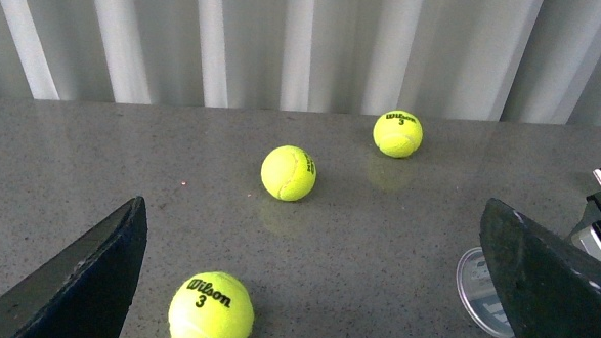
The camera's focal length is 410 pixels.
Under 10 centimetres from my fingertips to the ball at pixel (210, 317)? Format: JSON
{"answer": false}
